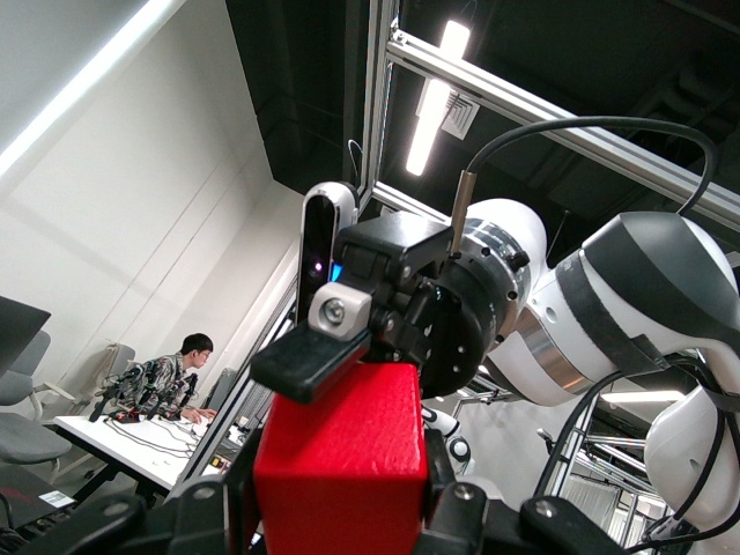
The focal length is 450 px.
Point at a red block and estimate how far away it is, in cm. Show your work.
Position in the image: (340, 465)
Opposite edges: (257, 459), (426, 459)
Span in pixels = 426 - 257 = 169 px
Actual span ≈ 4.5 cm
Distance from the camera = focal length · actual span / span in pixels = 450 · 4.5 / 169 = 12.0 cm
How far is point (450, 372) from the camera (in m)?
0.244
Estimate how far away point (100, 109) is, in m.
2.722
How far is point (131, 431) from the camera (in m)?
2.044
